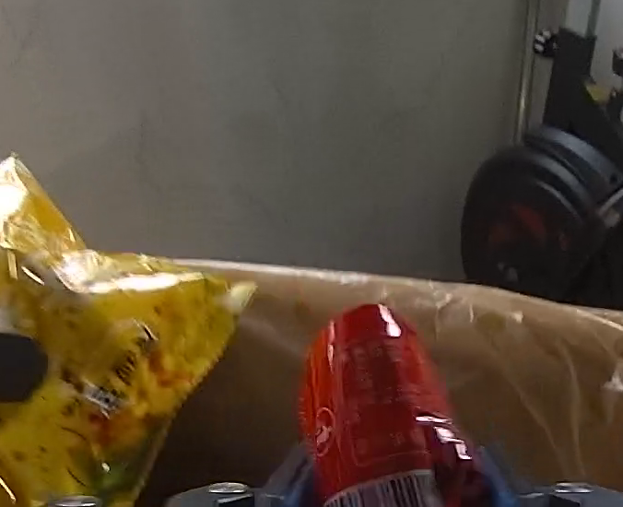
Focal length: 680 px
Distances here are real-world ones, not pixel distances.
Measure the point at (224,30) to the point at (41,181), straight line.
A string stretched from the point at (224,30) to the point at (41,181) would measure 39.7 cm.

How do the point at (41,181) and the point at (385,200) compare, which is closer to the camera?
Checking the point at (41,181) against the point at (385,200), the one with less depth is the point at (41,181).

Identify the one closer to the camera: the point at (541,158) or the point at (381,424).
Of the point at (541,158) and the point at (381,424), the lower depth value goes to the point at (381,424).

